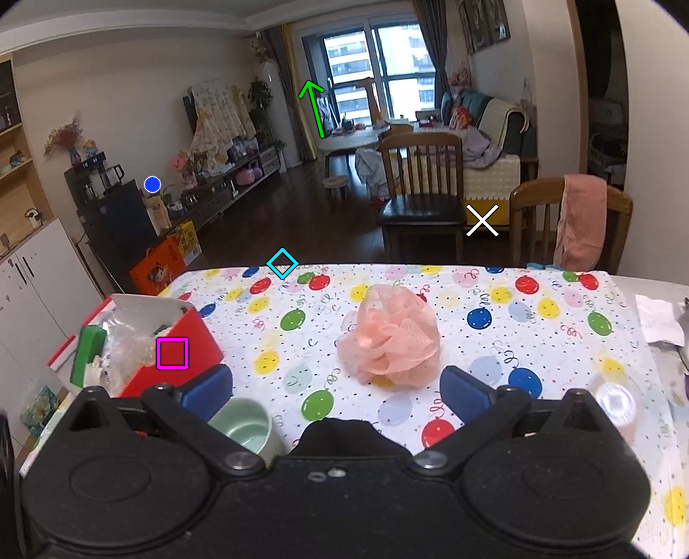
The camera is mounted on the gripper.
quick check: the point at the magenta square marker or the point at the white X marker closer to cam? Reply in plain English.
Of the point at the white X marker and the point at the magenta square marker, the one nearer the lens is the point at the magenta square marker.
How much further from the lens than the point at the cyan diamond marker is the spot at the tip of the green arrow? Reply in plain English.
Relative to the camera, the spot at the tip of the green arrow is deeper than the point at the cyan diamond marker by 1.83 metres.
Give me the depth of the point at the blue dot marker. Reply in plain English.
The point at the blue dot marker is at a depth of 2.50 metres.
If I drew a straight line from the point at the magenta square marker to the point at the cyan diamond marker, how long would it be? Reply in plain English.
The actual distance between the point at the magenta square marker and the point at the cyan diamond marker is close to 1.84 metres.
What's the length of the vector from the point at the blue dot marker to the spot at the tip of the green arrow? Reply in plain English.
A string stretched from the point at the blue dot marker to the spot at the tip of the green arrow would measure 2.91 metres.
